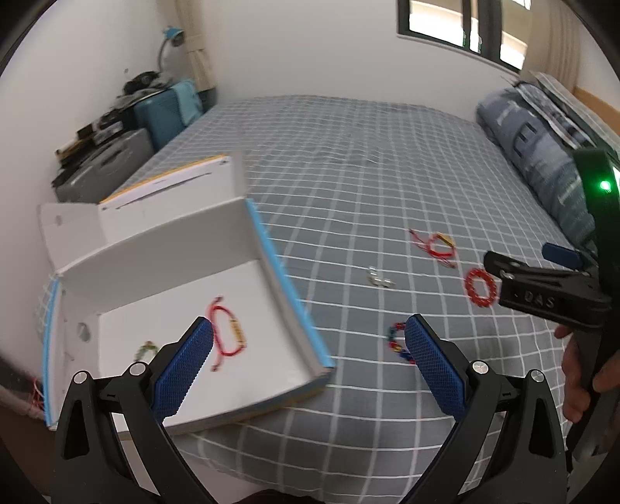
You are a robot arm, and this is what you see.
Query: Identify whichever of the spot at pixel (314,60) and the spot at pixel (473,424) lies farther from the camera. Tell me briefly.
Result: That's the spot at pixel (314,60).
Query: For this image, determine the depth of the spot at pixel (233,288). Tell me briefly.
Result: The depth is 13.5 inches.
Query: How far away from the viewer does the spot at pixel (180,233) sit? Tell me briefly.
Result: 11.1 inches.
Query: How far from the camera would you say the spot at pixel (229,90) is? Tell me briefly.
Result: It's about 41.3 inches away.
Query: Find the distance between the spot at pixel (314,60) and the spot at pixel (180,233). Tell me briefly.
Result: Estimated: 43.8 inches.
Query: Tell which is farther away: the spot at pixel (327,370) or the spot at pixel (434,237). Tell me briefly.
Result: The spot at pixel (434,237) is more distant.
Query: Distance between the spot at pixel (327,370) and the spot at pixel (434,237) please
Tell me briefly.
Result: I get 14.0 inches.
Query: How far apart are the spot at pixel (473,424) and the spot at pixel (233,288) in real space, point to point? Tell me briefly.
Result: Somewhere around 13.5 inches.
